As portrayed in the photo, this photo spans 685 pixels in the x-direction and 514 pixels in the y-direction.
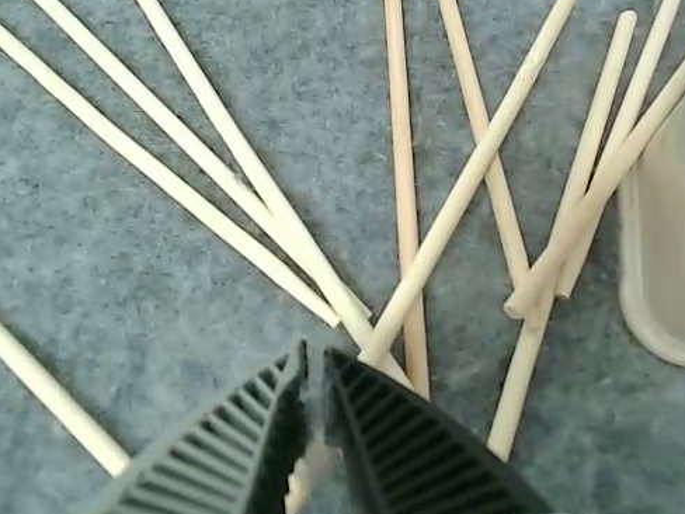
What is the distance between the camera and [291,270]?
0.18 meters

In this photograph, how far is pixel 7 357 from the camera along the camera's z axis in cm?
17.3

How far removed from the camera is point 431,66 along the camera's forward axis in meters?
0.21

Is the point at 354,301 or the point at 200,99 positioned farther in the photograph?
the point at 200,99

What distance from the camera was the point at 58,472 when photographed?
0.541 feet

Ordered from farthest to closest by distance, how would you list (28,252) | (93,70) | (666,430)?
(93,70), (28,252), (666,430)

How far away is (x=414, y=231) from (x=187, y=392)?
7.7 cm

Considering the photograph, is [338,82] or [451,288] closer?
[451,288]

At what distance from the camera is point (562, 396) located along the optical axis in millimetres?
167

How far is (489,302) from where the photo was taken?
0.580 ft

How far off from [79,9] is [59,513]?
0.16m

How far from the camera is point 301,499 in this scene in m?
0.16

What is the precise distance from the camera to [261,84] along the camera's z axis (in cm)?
20.5

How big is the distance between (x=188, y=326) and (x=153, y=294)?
0.01 metres

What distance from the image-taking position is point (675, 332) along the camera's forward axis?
164 mm

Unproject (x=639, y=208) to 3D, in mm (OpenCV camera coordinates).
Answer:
(86, -14, 181)

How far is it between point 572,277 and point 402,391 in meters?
0.08

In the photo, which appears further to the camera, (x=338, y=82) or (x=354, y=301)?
(x=338, y=82)

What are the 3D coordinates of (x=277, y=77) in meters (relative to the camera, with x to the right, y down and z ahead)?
(-0.021, -0.058, 0.206)

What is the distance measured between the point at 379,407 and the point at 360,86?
0.12 metres

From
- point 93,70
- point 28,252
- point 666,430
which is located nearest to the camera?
point 666,430

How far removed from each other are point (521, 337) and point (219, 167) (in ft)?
0.33

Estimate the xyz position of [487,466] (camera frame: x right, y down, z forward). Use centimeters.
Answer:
(2.1, 3.1, 9.2)
